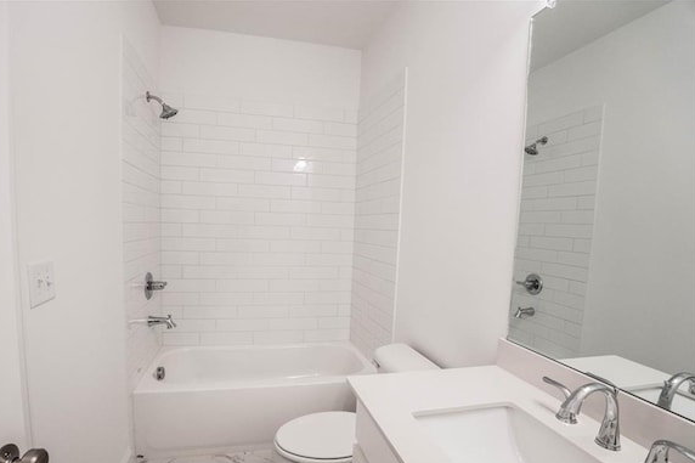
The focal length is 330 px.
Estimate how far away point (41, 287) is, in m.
0.932
